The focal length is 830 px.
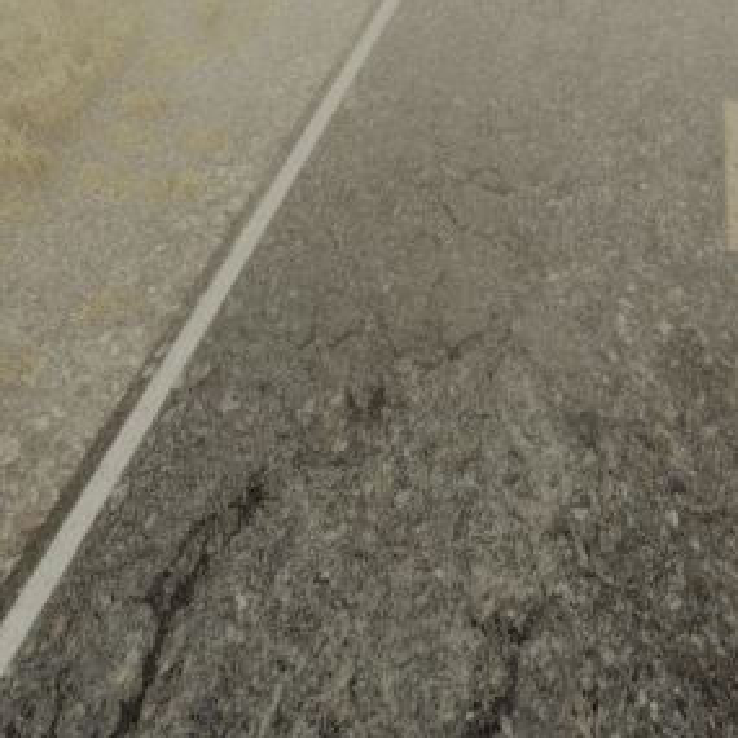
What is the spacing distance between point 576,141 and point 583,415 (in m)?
3.08

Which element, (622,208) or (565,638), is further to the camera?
(622,208)

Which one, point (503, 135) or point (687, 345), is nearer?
point (687, 345)

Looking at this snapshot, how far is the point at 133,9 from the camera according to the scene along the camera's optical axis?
29.6ft

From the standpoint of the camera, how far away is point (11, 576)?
492 cm

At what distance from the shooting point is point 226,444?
5.46 meters

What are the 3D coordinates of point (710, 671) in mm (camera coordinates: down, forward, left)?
(1419, 4844, -1623)

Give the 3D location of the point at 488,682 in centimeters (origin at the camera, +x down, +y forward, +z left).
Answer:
(150, 469, -54)

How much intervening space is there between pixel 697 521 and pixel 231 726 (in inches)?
112

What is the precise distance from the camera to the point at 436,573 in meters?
5.02

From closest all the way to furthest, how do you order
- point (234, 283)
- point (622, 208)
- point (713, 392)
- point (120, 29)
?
point (713, 392) < point (234, 283) < point (622, 208) < point (120, 29)

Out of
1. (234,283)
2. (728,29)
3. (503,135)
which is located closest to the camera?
(234,283)

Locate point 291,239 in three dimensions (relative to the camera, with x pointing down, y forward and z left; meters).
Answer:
(-1.08, 6.74, 0.65)

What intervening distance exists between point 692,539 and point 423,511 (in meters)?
1.47

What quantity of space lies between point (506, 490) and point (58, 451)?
2.86 m

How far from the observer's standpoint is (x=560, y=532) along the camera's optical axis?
5243mm

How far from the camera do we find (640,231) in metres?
6.95

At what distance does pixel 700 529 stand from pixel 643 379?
106 centimetres

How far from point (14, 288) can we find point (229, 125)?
2758 millimetres

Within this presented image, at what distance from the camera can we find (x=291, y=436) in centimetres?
552

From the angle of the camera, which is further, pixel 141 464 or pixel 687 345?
pixel 687 345

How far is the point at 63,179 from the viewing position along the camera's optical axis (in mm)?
7298

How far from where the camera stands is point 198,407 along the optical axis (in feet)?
18.5
